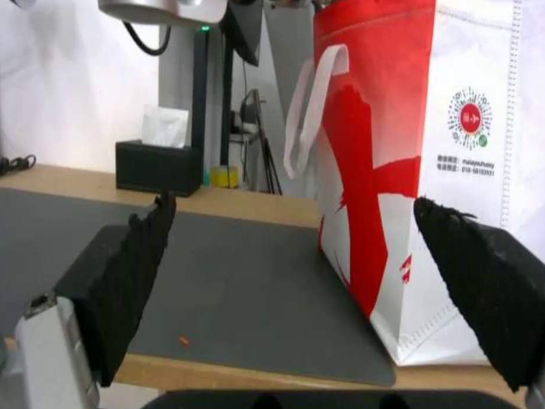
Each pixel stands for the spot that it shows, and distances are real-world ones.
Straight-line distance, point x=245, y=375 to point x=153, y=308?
136 millimetres.
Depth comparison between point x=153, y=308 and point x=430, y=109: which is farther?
Point x=153, y=308.
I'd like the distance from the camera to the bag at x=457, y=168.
267 millimetres.
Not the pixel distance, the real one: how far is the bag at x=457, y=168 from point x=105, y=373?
298 millimetres.
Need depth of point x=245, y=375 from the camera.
265 millimetres.
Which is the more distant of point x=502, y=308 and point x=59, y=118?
Point x=59, y=118.
